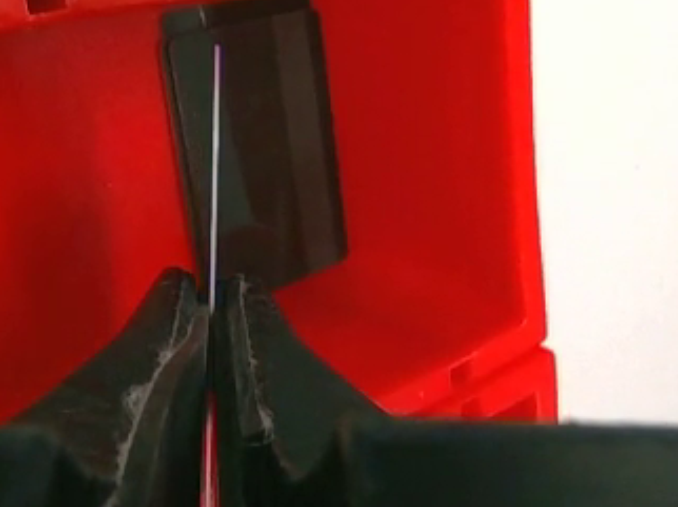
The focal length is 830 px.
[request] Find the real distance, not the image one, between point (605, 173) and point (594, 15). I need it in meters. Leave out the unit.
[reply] 0.070
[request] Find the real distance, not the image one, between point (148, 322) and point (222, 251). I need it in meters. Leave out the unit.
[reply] 0.138
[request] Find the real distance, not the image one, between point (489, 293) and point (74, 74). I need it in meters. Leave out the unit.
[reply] 0.124
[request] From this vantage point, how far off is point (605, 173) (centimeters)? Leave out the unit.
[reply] 37.9
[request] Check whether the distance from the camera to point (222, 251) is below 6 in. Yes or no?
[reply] No
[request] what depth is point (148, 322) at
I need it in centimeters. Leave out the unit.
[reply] 10.9
